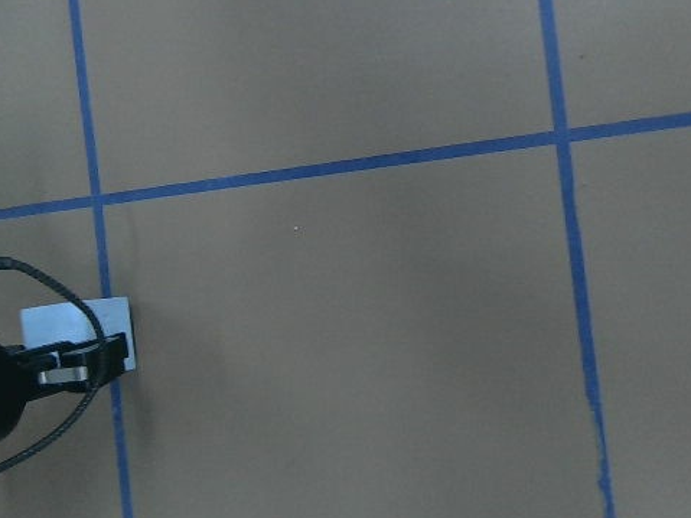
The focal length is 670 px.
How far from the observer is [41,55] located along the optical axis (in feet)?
1.940

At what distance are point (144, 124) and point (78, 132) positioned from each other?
6.5 centimetres

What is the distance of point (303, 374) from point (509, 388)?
0.162 metres

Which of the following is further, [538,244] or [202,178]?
[202,178]

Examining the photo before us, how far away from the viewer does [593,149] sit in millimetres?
487

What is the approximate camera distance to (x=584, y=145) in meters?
0.488

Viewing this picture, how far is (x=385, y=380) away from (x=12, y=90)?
424mm

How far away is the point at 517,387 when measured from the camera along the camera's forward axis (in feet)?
1.657

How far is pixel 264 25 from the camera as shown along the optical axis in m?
0.542

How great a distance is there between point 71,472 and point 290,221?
0.302m

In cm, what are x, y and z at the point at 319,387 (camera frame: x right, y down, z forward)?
(-2.1, 10.3, 54.0)

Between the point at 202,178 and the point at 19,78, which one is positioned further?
the point at 19,78

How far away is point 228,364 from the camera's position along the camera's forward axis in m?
0.558

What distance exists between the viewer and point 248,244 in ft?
1.808

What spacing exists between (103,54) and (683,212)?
1.599 feet

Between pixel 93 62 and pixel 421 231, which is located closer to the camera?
pixel 421 231

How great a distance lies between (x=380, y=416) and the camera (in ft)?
1.738

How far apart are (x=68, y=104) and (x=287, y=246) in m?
0.240

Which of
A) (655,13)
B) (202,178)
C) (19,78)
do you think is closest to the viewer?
(655,13)

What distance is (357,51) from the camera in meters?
0.525

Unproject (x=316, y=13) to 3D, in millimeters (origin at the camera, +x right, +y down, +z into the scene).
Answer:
(-23, -198, 531)

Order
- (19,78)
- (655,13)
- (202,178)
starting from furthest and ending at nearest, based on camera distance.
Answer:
(19,78), (202,178), (655,13)

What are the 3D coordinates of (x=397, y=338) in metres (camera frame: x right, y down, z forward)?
(0.041, 0.062, 0.525)
